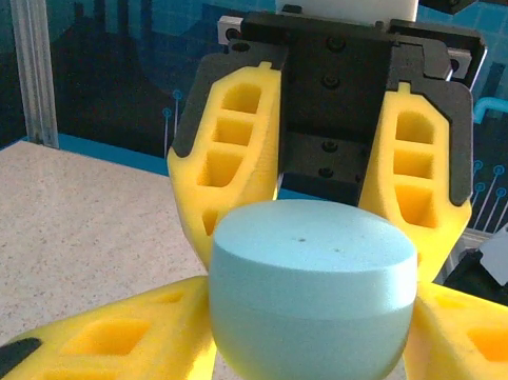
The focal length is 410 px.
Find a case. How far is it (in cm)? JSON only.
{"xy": [309, 311], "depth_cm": 6.4}
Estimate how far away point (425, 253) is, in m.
0.100
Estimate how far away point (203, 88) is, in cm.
12.2
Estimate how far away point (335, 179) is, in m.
0.177
